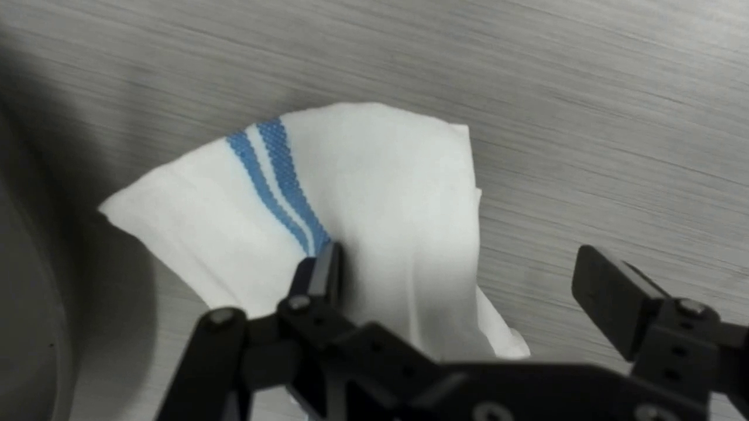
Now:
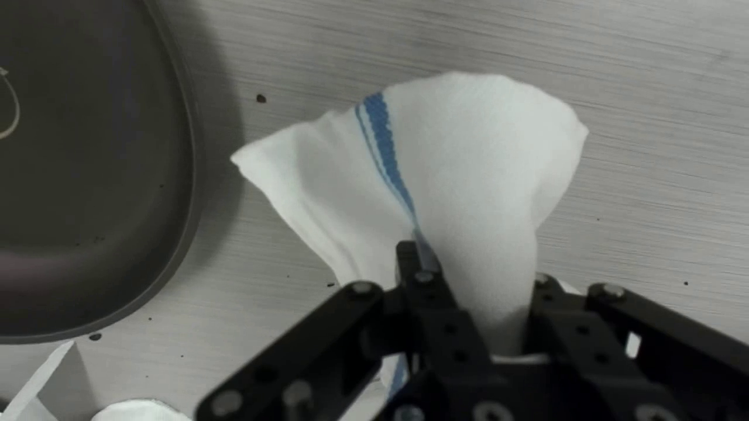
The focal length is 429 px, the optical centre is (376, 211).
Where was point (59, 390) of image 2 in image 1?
out of view
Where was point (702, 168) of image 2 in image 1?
hidden
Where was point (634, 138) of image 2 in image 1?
hidden
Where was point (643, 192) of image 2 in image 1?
hidden
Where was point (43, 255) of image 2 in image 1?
out of view
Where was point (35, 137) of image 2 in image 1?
out of view
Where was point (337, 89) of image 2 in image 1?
hidden
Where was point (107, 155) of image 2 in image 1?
out of view
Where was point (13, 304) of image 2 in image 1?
out of view
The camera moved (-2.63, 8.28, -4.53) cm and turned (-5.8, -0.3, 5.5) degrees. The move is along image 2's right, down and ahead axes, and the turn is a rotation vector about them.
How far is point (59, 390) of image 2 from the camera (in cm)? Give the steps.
Match in image 1: out of view, so can't triangulate
Depth ≈ 40.4 cm
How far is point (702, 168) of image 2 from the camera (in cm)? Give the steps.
Match in image 1: hidden, so can't triangulate
Depth ≈ 28.5 cm
